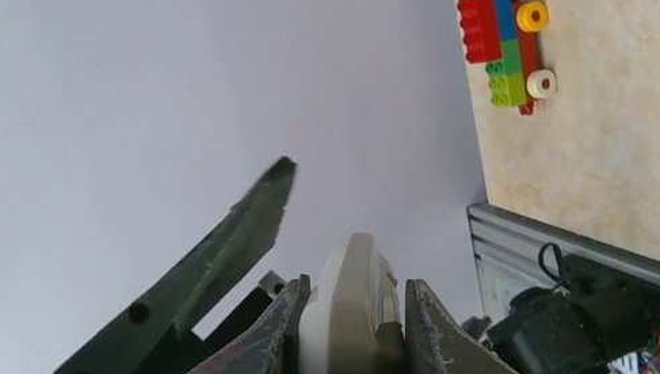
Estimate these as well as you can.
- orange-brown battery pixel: No orange-brown battery in this image
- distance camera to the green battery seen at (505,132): Not in this picture
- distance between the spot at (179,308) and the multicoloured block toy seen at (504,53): 17 inches
